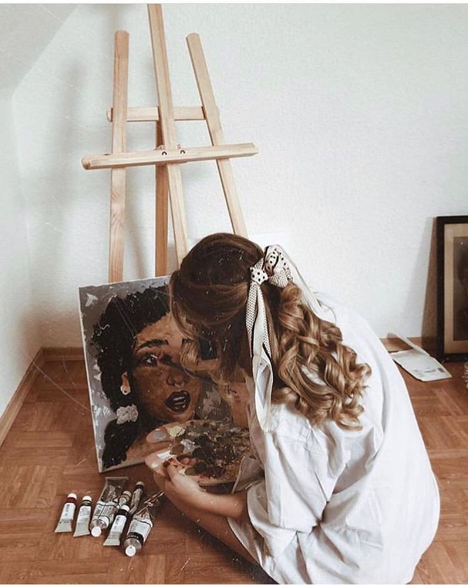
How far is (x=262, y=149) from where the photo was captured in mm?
1896

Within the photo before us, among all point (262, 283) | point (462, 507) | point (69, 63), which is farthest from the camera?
point (69, 63)

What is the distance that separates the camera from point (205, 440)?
153cm

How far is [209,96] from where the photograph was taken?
65.1 inches

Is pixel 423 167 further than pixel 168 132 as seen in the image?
Yes

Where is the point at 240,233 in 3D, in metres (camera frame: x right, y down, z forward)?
(0.02, -0.15, 1.69)

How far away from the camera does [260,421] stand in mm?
1132

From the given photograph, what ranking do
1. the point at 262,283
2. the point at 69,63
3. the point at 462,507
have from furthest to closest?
the point at 69,63 → the point at 462,507 → the point at 262,283

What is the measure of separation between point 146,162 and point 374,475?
852 mm

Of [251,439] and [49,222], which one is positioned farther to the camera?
[49,222]

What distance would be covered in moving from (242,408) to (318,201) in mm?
709

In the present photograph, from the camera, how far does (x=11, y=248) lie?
1820 millimetres

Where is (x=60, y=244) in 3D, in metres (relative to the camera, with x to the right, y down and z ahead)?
(-0.51, -0.14, 1.96)

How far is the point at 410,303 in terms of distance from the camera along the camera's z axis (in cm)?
212

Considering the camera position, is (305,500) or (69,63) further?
(69,63)

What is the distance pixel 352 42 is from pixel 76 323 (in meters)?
1.15

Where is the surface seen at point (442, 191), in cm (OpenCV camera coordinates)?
(62, -30, 200)

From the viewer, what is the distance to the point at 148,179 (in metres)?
1.90

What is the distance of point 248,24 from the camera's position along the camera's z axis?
1773 mm

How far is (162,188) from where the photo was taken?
1673 millimetres

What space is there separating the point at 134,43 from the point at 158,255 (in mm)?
570

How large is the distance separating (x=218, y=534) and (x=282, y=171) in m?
1.03

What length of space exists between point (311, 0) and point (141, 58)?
1.54 ft
